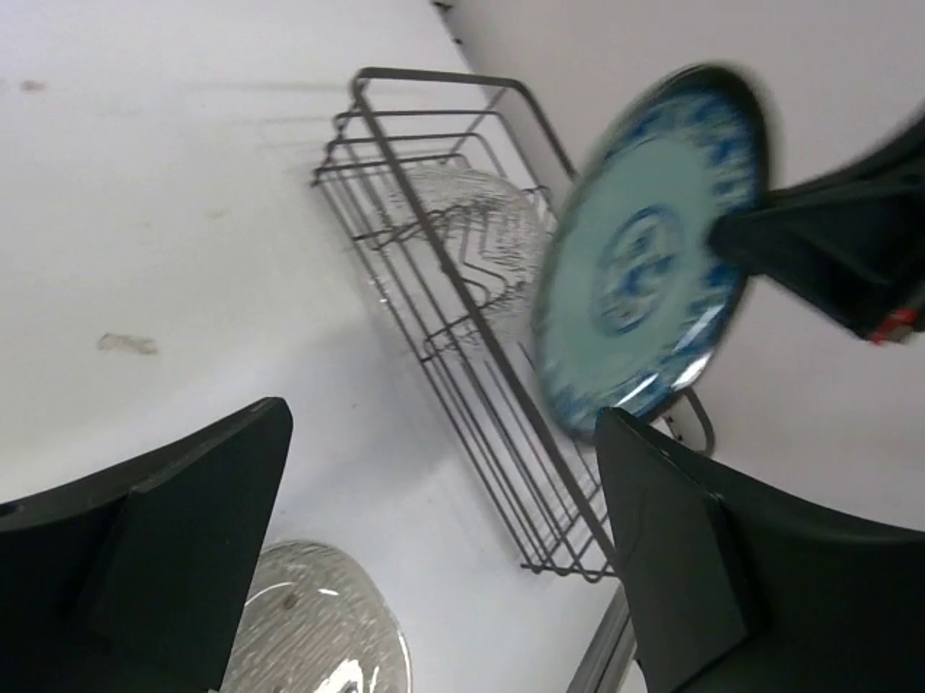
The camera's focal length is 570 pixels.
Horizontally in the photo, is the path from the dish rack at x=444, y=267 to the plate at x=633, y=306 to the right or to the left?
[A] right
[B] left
[A]

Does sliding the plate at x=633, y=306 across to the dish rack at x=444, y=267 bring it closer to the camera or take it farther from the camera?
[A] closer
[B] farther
[B]

